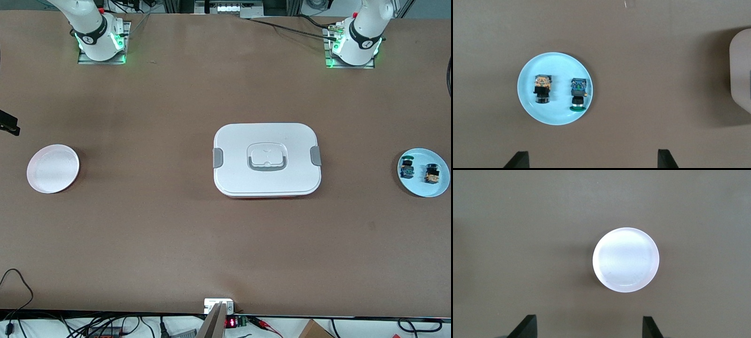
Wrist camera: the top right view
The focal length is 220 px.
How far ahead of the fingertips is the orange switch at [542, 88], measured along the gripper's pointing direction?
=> In the pointing direction, the distance still to close between the jaws and the orange switch at [542, 88] is 35 centimeters.
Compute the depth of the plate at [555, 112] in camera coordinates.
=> Along the camera's viewing axis, the plate at [555, 112] is 56 centimeters out.
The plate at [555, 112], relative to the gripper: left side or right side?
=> To reach the plate at [555, 112], the hand has to go left.
